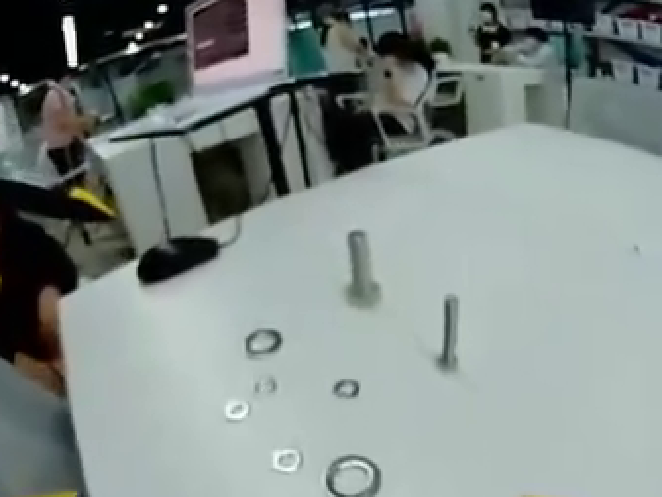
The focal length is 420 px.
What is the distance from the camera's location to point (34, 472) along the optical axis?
0.215 metres

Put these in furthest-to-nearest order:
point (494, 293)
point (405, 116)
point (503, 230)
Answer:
1. point (405, 116)
2. point (503, 230)
3. point (494, 293)

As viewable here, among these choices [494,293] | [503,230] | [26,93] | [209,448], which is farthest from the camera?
[26,93]

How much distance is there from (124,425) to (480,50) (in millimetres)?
4135

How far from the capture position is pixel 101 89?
12.686 feet

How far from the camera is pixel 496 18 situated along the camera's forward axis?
10.780ft

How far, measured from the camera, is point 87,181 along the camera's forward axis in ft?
8.806

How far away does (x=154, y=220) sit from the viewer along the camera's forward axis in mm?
2090

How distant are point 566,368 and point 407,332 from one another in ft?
0.431

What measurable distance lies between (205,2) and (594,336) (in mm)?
1004

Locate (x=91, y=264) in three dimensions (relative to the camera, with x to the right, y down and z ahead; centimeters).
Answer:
(-151.6, 5.3, 235.4)

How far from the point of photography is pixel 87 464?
9.21 inches

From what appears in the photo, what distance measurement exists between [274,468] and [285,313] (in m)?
0.166

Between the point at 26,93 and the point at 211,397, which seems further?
the point at 26,93

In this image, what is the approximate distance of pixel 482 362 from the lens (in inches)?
11.18

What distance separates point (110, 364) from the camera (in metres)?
0.338

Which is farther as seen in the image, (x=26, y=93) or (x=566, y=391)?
(x=26, y=93)

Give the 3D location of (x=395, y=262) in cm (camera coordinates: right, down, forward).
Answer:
(6.7, 1.3, 43.1)

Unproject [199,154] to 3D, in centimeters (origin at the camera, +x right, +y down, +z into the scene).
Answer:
(-68.3, -52.2, 211.9)

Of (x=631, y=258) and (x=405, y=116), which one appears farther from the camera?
(x=405, y=116)

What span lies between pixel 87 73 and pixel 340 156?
3303 mm

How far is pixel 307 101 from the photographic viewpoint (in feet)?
7.642

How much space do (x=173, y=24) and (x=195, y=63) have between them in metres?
3.950
